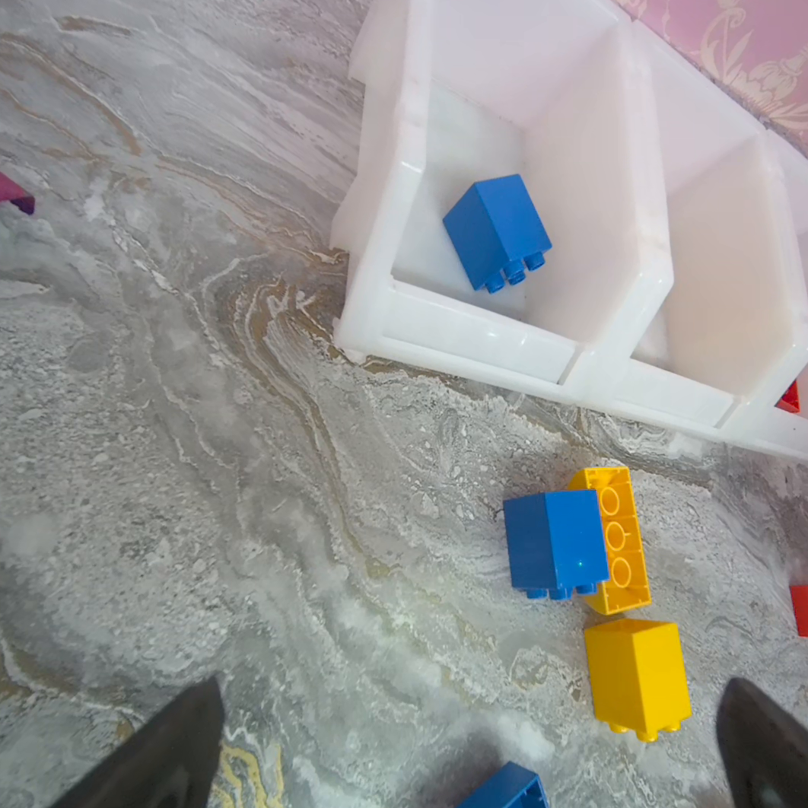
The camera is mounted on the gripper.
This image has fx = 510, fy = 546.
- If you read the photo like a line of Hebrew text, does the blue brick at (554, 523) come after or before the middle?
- before
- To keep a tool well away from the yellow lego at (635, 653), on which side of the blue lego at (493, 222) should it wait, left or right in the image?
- left
